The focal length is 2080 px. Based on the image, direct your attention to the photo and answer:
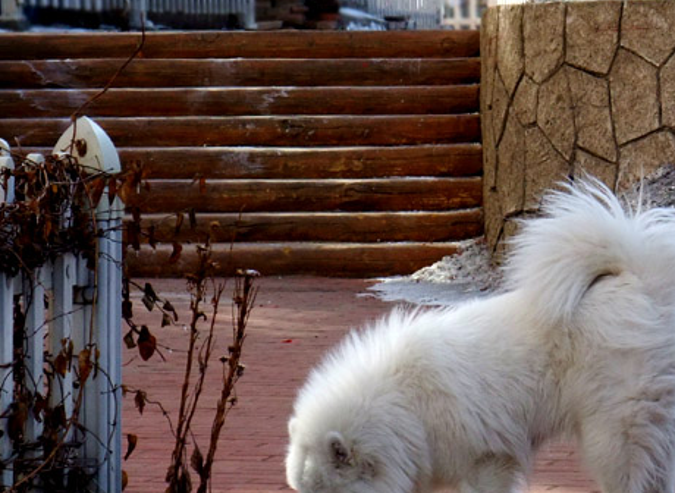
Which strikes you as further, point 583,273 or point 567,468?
point 567,468

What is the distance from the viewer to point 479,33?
18.4m

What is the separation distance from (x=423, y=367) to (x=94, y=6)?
59.3ft

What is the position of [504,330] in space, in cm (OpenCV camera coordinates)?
(55, 28, 690)

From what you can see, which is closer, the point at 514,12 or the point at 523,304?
the point at 523,304

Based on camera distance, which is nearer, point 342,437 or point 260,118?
point 342,437

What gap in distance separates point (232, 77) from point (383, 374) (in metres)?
12.4

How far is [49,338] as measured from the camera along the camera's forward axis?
5.89m

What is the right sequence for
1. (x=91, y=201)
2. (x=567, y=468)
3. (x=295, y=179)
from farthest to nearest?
(x=295, y=179) → (x=567, y=468) → (x=91, y=201)

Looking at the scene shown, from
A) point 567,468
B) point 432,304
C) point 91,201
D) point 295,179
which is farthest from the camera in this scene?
point 295,179

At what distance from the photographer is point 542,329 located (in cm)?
683

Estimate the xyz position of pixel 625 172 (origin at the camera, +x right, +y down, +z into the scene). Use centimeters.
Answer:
(214, -55, 1537)

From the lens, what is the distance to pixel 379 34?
1944 centimetres

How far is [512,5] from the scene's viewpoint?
1629 centimetres

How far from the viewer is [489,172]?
54.7ft

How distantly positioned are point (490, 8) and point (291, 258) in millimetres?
2598

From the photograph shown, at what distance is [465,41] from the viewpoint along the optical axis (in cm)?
1915

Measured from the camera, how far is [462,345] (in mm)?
6855

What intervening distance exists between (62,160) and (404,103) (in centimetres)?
1259

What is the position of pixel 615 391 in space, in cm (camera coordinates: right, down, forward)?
(89, 46, 664)

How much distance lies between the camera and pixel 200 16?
1031 inches

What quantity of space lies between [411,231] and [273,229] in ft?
3.74

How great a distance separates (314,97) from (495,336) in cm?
1177
